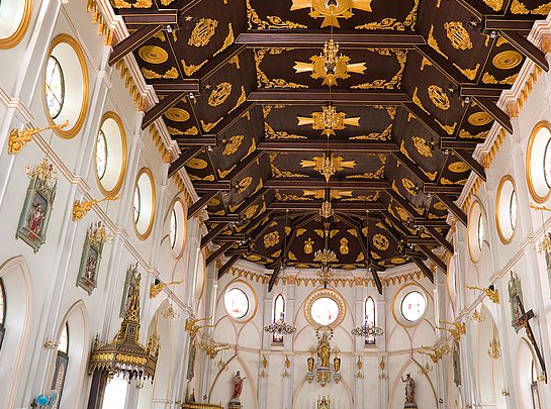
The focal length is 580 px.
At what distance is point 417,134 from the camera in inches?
864

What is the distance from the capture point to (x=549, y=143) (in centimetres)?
1542

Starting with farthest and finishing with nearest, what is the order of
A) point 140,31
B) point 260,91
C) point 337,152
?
1. point 337,152
2. point 260,91
3. point 140,31

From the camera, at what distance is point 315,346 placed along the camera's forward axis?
3370 cm

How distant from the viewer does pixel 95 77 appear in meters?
15.0

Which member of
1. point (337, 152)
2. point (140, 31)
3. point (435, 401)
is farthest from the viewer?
point (435, 401)

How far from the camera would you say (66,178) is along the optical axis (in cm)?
1377

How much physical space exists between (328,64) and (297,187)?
11.5 m

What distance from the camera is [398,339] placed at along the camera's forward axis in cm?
3362

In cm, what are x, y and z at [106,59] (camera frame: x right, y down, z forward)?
(-434, -377, 1545)

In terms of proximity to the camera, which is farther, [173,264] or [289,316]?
[289,316]

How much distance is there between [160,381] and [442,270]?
15.4 meters

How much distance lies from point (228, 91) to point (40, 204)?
30.6 ft

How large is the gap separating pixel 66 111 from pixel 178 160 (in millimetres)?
8013

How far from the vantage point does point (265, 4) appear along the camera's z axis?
16.9m

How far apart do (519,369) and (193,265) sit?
1459 cm

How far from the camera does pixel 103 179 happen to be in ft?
54.0

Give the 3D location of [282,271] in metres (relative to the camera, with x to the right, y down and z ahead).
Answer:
(0.48, 4.12, 35.76)

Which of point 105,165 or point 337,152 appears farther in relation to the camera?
point 337,152

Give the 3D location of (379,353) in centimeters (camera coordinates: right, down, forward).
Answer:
(613, 879, 3351)

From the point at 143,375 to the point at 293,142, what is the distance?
451 inches

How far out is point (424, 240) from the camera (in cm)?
2885
